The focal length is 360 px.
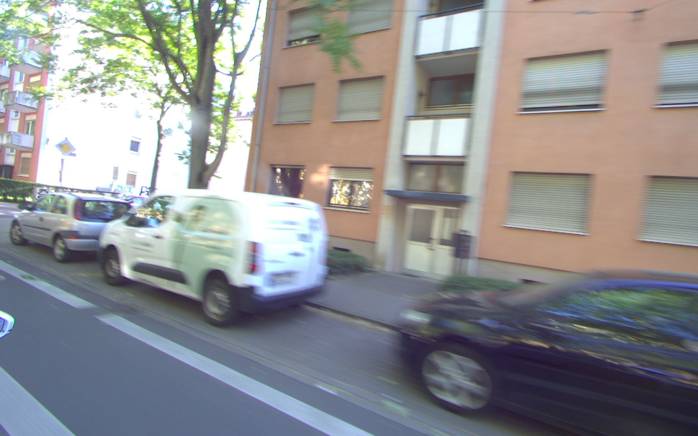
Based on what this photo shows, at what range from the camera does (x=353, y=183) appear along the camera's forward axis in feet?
39.8

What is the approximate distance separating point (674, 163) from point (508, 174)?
3.29m

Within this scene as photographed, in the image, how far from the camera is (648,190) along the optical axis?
8070 mm

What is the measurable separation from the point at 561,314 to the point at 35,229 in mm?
10379

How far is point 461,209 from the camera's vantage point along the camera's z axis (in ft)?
33.0

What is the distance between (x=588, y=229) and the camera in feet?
27.9

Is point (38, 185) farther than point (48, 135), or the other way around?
point (48, 135)

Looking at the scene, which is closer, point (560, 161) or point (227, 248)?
point (227, 248)

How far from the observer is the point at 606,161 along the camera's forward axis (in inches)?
329

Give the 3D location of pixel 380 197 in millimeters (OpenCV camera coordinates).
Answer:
(942, -930, 11331)

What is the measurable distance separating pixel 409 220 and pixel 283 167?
214 inches

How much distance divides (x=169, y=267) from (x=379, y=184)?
727 cm

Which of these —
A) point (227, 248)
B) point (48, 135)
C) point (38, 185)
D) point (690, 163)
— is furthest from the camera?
point (48, 135)

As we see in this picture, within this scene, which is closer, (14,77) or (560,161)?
(560,161)

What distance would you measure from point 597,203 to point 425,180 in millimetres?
5569

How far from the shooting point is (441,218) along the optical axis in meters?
10.6

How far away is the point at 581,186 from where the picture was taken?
8.74 m

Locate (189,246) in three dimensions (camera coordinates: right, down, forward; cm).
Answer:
(-229, 26, 511)

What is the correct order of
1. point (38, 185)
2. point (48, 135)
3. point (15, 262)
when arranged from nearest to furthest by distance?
point (15, 262) < point (38, 185) < point (48, 135)

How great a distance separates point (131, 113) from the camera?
29958 millimetres

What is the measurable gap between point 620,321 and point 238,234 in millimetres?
4127

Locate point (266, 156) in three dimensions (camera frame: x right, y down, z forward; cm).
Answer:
(-326, -267, 1394)

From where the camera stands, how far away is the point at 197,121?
39.8ft
